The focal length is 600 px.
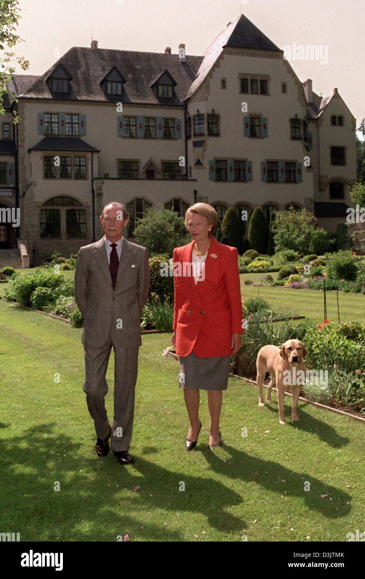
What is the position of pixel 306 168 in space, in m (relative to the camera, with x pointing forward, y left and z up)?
(44.31, -9.22, 8.97)

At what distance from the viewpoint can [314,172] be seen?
47469mm

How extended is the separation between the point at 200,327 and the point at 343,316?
29.1ft

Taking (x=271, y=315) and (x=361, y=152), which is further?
(x=361, y=152)

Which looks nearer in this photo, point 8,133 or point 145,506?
point 145,506

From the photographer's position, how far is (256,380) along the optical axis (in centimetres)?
796

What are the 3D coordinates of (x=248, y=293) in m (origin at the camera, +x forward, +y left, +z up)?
(19.34, -2.14, -0.14)

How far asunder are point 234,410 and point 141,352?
12.6 ft

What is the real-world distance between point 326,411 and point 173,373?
2.71 metres

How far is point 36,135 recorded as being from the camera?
130 feet

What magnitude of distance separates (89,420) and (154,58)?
43.1 meters

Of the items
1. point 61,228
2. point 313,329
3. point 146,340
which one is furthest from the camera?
point 61,228

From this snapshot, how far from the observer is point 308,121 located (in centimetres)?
4759

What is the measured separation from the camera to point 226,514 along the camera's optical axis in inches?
165

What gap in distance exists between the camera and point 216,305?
5230 millimetres

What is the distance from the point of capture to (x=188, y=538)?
12.6 feet

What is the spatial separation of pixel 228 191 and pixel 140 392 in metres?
35.8

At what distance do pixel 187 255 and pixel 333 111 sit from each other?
154ft

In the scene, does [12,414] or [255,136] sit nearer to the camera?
[12,414]

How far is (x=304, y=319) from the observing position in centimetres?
1199

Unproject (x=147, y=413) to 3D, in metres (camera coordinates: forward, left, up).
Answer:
(6.73, 0.40, -1.40)

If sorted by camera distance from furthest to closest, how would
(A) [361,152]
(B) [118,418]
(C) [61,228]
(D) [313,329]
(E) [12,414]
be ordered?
(A) [361,152] → (C) [61,228] → (D) [313,329] → (E) [12,414] → (B) [118,418]

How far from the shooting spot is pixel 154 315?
12.6m
